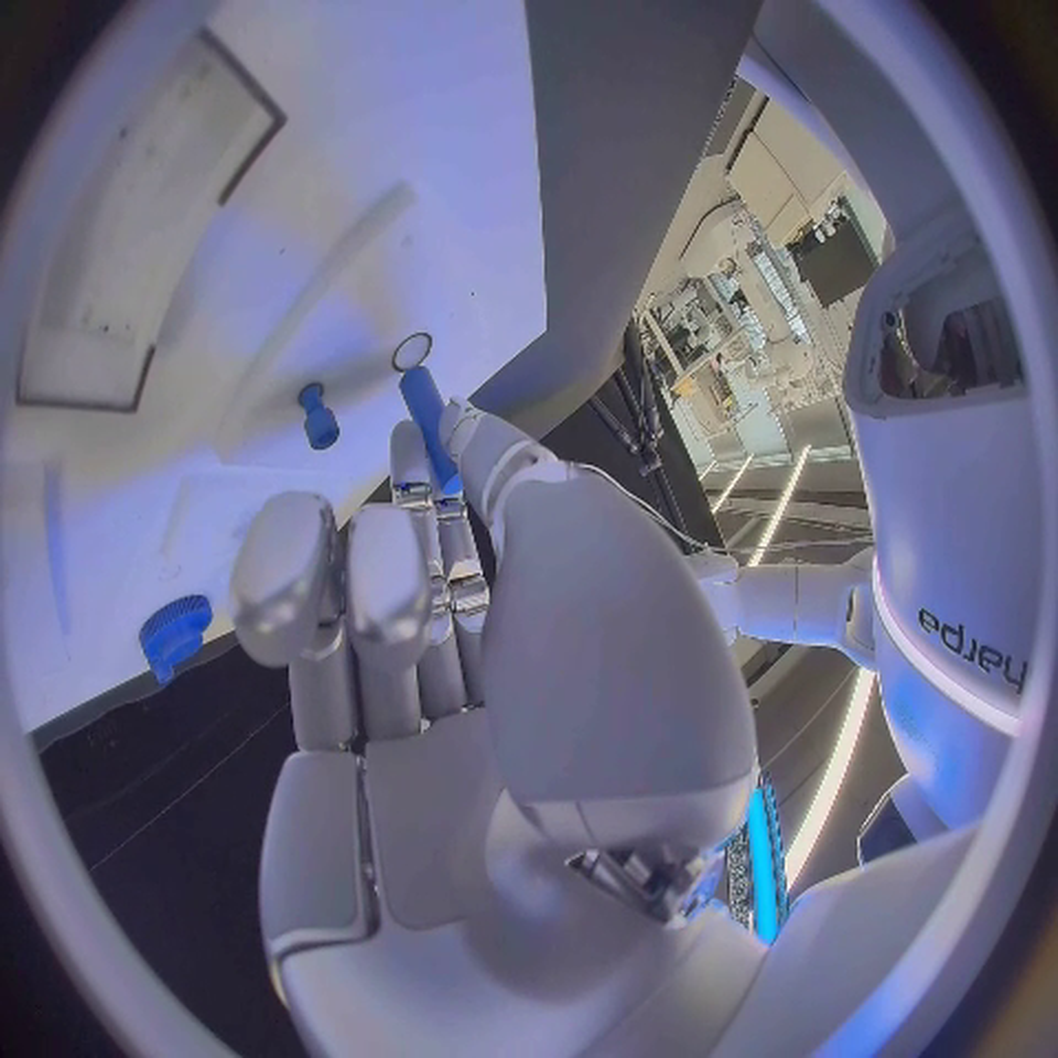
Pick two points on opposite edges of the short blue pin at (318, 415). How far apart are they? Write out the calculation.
Real size ≈ 2.4 cm
Edges: (311, 384), (327, 449)
Size in pixels = √((327 - 311)² + (449 - 384)²) = 67 px
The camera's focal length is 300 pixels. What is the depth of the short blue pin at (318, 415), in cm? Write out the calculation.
Distance = focal length · real size / size in pixels = 300 · 2.4 / 67 = 10.7 cm
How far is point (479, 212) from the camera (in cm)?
9.3
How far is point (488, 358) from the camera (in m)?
0.202
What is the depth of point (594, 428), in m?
0.654
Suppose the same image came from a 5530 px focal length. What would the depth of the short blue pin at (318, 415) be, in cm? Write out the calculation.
Distance = focal length · real size / size in pixels = 5530 · 2.4 / 67 = 198.1 cm
